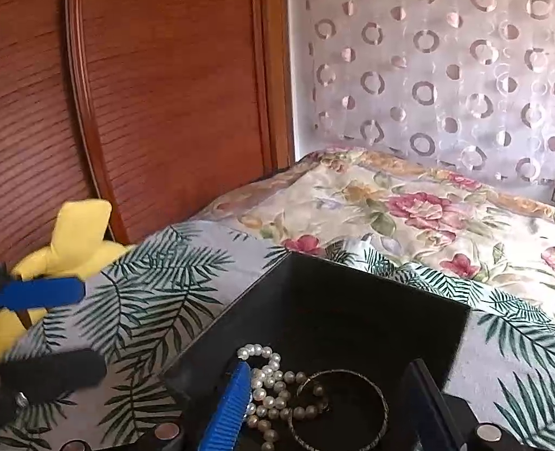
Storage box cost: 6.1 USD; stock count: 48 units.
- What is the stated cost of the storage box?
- 6.1 USD
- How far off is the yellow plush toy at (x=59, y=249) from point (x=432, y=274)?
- 72 cm
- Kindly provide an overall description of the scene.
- An open black box containing a strand of pearl-like beads and a thin round bangle rests on fabric printed with green leaves. A floral-patterned fabric lies behind it, and a yellow plush object is visible at the left. In the background are reddish-brown wooden panels and a pale curtain decorated with circles.
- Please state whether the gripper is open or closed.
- The gripper appears to be open, with its fingers spread apart.
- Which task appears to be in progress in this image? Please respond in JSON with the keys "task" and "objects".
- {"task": "placing jewellery into or removing it from an open box", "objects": ["pearl-like bead strand", "thin ring-shaped bangle", "black box"]}
